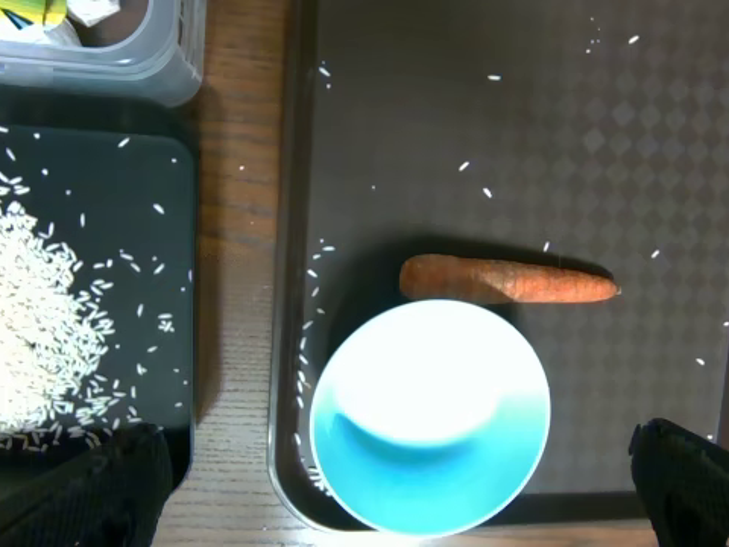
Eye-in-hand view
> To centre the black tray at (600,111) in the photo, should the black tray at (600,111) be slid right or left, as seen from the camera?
Left
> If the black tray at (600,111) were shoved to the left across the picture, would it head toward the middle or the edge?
The middle
